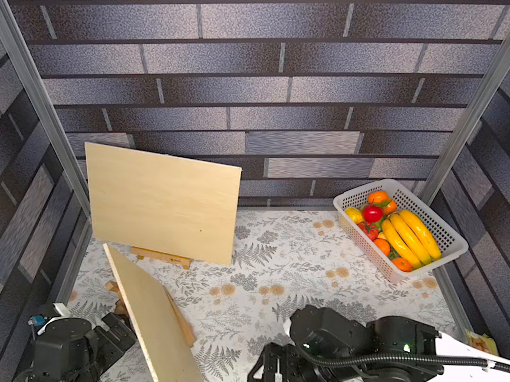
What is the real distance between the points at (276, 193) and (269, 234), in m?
0.165
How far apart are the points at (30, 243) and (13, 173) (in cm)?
18.6
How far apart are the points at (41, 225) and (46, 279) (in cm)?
15.8
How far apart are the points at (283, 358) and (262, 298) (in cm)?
46.7
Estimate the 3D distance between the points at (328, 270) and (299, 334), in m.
0.637
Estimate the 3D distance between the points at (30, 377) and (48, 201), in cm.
70.8
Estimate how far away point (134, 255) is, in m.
1.085
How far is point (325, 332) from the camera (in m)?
0.437
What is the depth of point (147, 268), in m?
1.077
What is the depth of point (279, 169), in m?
1.154
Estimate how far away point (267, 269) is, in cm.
107.3
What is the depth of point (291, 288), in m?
1.030
